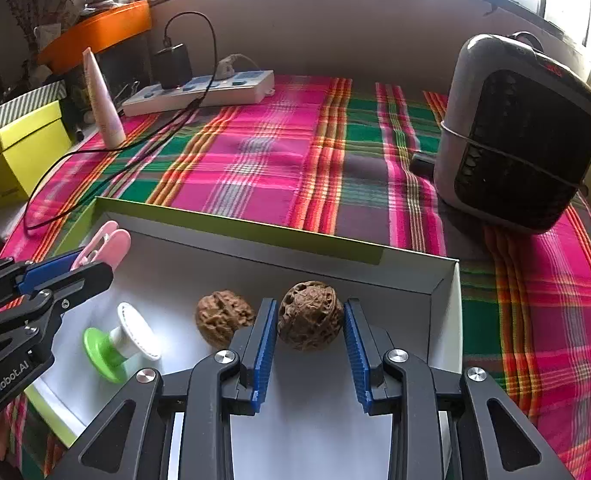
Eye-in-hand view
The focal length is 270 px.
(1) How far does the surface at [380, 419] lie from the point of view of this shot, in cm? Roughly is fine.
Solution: 10cm
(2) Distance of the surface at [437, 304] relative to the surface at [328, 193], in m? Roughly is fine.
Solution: 0.11m
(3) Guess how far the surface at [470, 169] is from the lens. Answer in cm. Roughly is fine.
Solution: 14cm
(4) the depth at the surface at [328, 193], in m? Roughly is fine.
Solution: 0.19m
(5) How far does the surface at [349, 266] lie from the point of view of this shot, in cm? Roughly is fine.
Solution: 13cm
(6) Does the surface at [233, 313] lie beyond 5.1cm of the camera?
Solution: yes
